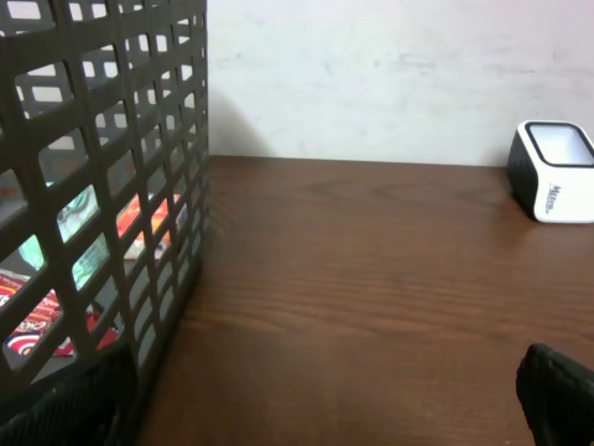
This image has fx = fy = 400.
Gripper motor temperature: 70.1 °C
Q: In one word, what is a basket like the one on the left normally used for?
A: Storage
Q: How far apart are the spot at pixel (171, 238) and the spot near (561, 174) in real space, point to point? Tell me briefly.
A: Around 41.5cm, point to point.
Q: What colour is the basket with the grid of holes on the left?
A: Dark grey or black
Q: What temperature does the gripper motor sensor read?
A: 70.1 °C
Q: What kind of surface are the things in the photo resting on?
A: They are resting on a brown, wood-look tabletop.
